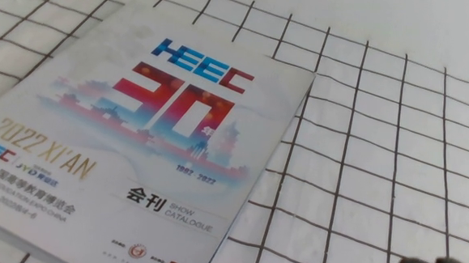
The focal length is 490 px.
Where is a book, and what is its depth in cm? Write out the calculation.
Position in the image: (133, 145)
Opposite edges: (18, 85), (245, 202)
Size in the image = √((245 - 18)² + (202 - 85)²) = 255 px
Actual size ≈ 21.4 cm
Depth = focal length · actual size / size in the image = 490 · 21.4 / 255 = 41.1 cm
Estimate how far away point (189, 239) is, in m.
0.35
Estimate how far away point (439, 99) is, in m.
0.55
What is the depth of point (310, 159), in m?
0.44
